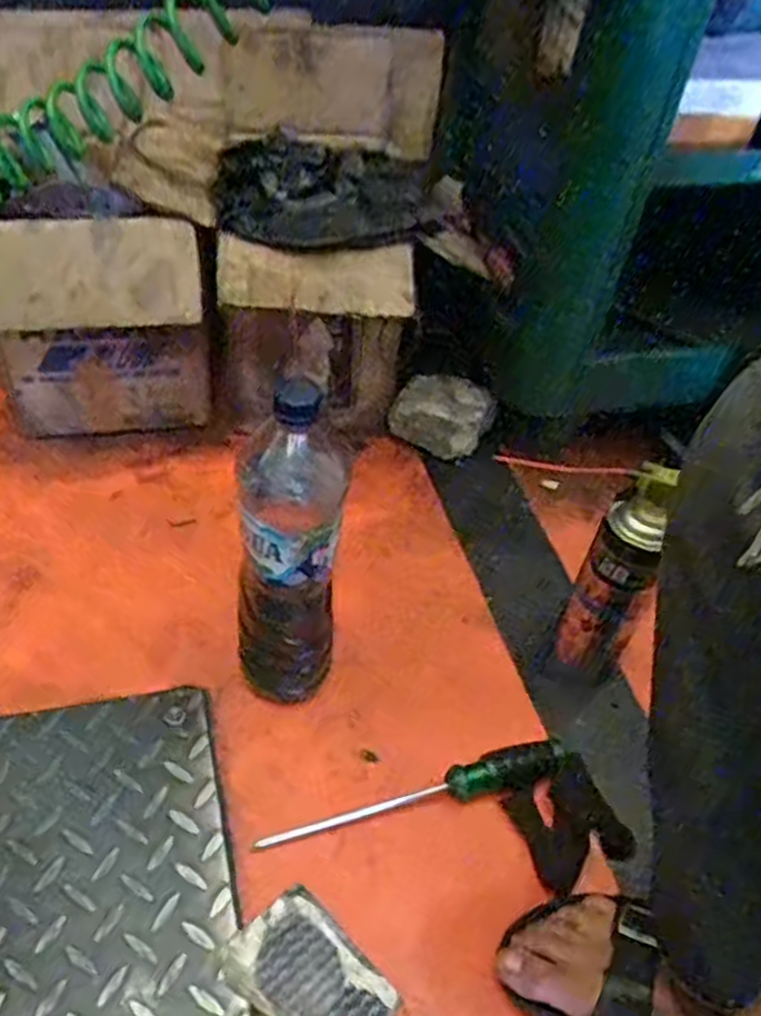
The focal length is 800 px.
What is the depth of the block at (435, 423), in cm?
95.2
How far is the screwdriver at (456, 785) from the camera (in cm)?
66.8
